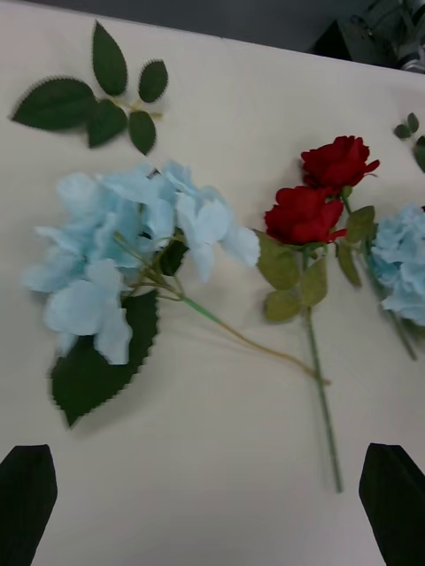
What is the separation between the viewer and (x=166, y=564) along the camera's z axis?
0.248m

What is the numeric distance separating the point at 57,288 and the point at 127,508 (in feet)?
0.545

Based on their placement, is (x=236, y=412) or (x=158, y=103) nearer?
(x=236, y=412)

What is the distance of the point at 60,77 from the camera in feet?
0.978

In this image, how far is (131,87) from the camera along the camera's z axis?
356 millimetres

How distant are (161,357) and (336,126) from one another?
0.464 metres

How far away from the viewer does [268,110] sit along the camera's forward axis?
0.464m

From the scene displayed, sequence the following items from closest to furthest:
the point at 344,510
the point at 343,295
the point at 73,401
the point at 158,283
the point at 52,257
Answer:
the point at 73,401, the point at 52,257, the point at 158,283, the point at 344,510, the point at 343,295

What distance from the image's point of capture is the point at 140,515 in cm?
24.9

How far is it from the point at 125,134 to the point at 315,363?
0.306 meters

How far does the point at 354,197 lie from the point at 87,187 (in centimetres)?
40.4

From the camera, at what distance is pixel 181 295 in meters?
0.307

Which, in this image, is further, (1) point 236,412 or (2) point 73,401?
(1) point 236,412

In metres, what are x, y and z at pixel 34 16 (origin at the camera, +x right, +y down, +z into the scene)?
(-0.167, -0.254, 0.326)

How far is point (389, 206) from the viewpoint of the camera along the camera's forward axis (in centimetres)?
54.9

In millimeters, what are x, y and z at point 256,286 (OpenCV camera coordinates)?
(48, 3, 365)

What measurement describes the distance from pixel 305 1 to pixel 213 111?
2.560 metres

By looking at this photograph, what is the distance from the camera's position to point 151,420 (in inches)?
10.73

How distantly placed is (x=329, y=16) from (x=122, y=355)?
9.855 feet

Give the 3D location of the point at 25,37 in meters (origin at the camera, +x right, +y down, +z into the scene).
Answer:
(-0.169, -0.225, 0.314)

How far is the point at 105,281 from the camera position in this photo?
21.0 cm

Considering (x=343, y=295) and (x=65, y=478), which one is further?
(x=343, y=295)

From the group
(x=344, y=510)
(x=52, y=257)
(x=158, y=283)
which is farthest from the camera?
(x=344, y=510)
